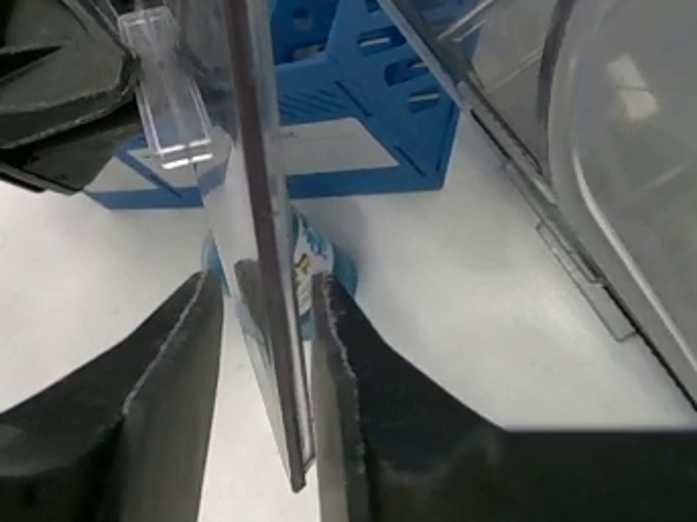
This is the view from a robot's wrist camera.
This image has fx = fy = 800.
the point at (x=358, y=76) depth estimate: 40.4 centimetres
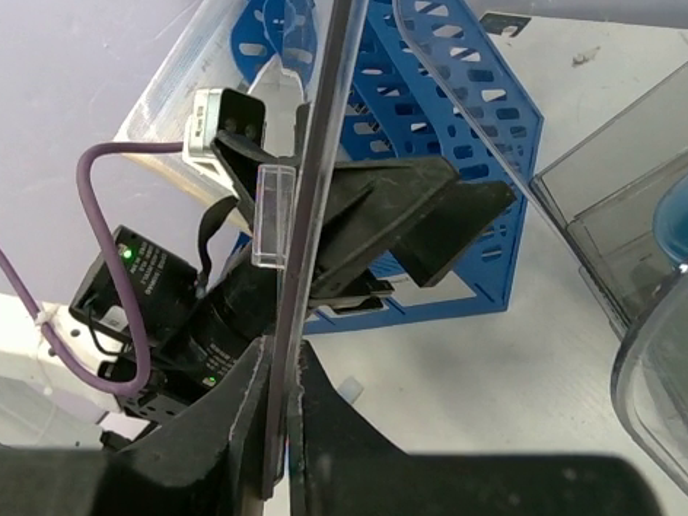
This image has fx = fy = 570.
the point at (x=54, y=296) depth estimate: 86.9 centimetres
